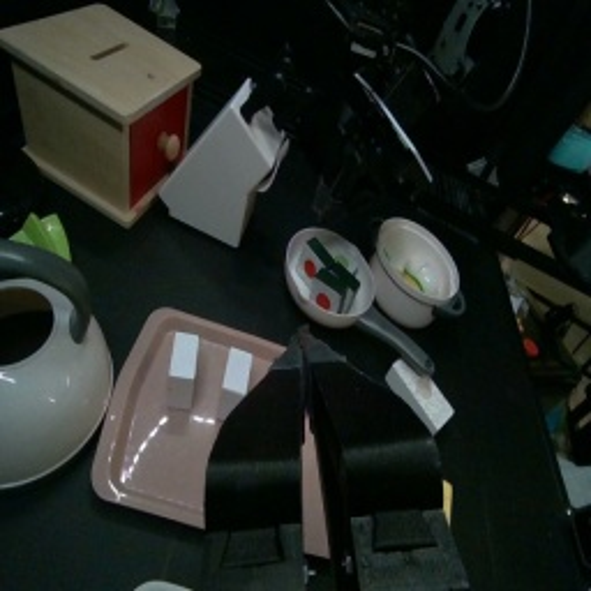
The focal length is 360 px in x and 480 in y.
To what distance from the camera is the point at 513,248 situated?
64.5 cm

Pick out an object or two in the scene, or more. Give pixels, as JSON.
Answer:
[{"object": "knife block", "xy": [227, 167]}, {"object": "white kettle", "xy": [33, 370]}, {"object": "pink plate", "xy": [144, 462]}]

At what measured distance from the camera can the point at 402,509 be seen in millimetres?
71

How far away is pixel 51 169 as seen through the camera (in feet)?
1.262

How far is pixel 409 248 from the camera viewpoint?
477 millimetres

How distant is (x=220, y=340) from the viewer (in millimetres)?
340
